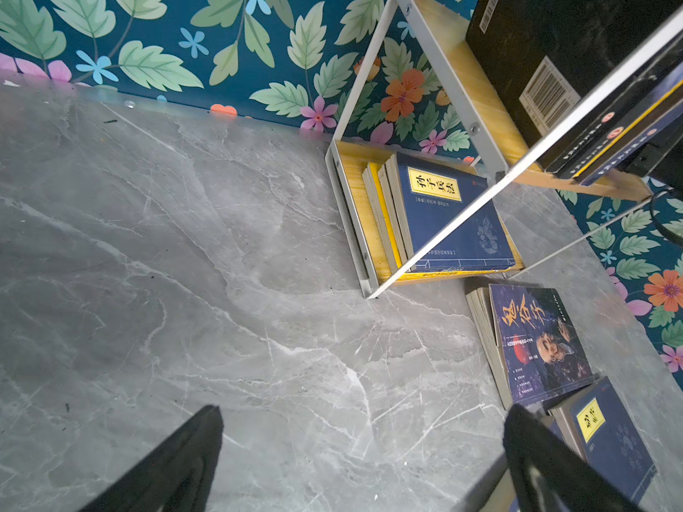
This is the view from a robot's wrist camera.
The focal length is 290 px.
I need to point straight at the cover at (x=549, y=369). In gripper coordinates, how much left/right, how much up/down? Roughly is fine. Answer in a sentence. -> Move 27 centimeters to the right and 24 centimeters down.
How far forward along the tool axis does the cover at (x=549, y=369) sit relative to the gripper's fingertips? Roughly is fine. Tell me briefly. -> Something like 24 centimeters.
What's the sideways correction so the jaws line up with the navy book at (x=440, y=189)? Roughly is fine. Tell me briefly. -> Approximately 10 centimeters to the right.
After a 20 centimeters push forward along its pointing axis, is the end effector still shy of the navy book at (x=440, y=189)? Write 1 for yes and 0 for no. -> 1
